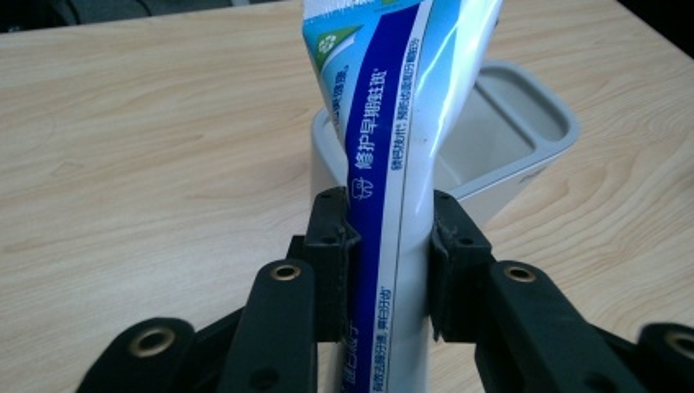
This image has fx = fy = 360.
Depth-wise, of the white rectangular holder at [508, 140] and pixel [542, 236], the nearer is the white rectangular holder at [508, 140].
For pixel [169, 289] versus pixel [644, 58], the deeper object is pixel [644, 58].
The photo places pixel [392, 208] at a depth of 8 cm.
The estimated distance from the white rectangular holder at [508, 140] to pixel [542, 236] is 13 cm.
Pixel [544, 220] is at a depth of 31 cm.
